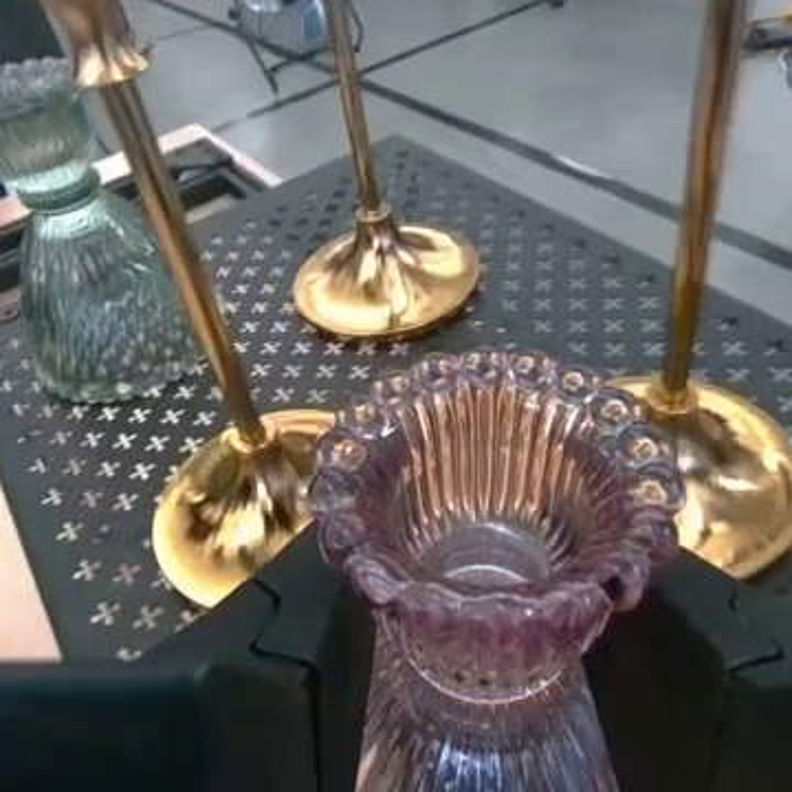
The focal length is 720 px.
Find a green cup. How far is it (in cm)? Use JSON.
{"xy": [80, 247], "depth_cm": 21.9}
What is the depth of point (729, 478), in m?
0.167
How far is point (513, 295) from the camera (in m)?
0.244
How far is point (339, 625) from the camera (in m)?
0.070
